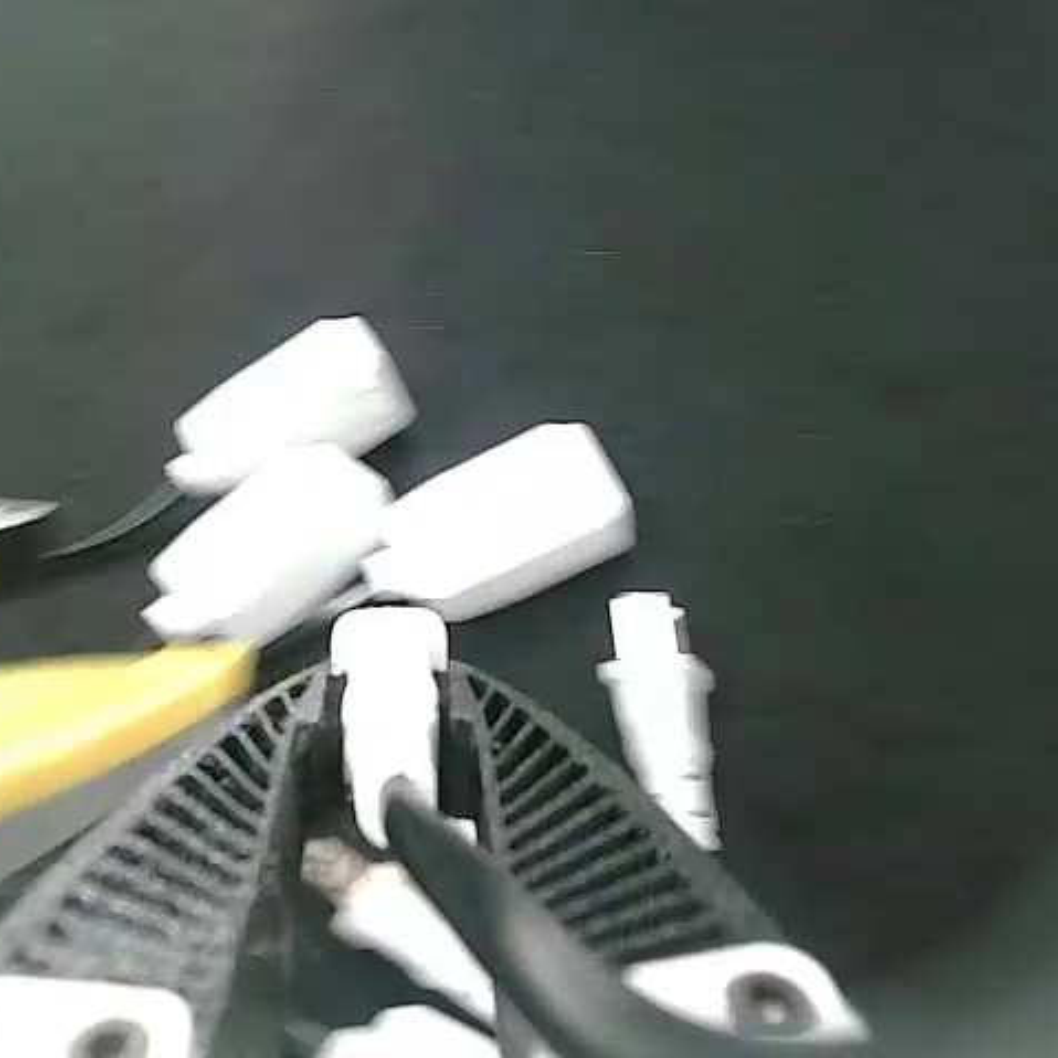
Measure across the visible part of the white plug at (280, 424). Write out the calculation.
Real size: about 6.2 cm
Edges: (181, 488), (388, 356)
Apparent size = sqrt((388 - 181)^2 + (488 - 356)^2) = 246 px
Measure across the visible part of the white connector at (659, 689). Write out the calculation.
Real size: about 5.3 cm
Edges: (627, 595), (714, 848)
Apparent size = sqrt((714 - 627)^2 + (848 - 595)^2) = 268 px
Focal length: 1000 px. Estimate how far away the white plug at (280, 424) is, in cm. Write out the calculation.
Distance = focal length * real size / apparent size = 1000 * 6.2 / 246 = 25.2 cm
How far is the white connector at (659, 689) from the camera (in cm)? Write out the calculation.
Distance = focal length * real size / apparent size = 1000 * 5.3 / 268 = 19.8 cm
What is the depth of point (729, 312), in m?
0.263
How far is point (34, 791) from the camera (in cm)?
12.6
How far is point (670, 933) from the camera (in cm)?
8.3
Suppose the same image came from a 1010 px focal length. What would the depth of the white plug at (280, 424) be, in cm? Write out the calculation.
Distance = focal length * real size / apparent size = 1010 * 6.2 / 246 = 25.5 cm
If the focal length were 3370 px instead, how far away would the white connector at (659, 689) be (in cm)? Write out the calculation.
Distance = focal length * real size / apparent size = 3370 * 5.3 / 268 = 66.6 cm
